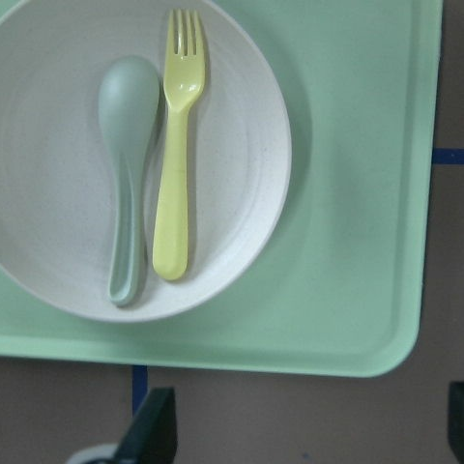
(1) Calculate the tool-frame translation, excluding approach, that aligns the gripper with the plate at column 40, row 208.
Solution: left by 6.4 inches and up by 2.4 inches
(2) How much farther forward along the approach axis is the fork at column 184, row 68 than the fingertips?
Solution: ~5.0 inches
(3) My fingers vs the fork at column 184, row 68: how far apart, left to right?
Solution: left by 2.7 inches
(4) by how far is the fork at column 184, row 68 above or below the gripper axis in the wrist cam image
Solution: up by 5.7 inches
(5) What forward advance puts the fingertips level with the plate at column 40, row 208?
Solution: ~5.1 inches
